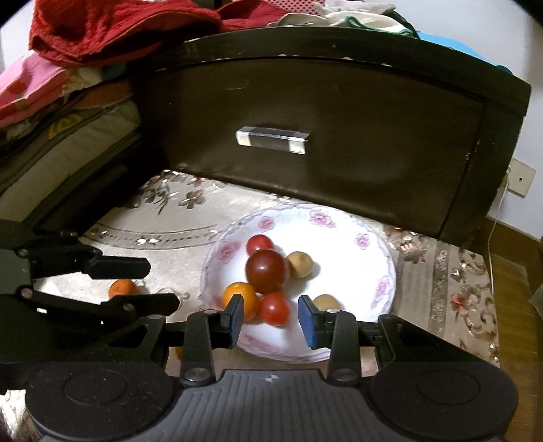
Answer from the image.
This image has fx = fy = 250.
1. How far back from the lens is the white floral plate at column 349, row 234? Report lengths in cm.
26.4 centimeters
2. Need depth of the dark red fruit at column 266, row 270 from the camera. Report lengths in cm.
21.0 centimeters
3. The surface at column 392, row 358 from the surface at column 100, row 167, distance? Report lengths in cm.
46.3 centimeters
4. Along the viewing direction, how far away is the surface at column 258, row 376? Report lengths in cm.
5.3 centimeters
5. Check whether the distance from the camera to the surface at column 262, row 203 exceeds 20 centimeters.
yes
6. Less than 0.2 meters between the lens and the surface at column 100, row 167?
no
